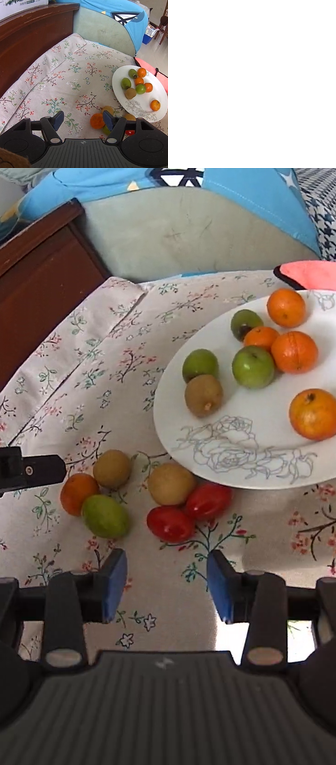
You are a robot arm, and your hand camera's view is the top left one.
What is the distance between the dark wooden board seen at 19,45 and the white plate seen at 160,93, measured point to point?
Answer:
Somewhere around 16.8 inches.
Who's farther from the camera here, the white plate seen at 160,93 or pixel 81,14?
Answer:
Pixel 81,14 is further away.
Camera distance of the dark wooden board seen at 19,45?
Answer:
Depth: 6.9 inches.
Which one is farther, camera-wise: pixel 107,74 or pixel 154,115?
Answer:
Pixel 107,74 is further away.
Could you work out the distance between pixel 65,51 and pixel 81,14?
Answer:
Close to 7.8 inches.
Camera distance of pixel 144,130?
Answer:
About 2.5 inches.
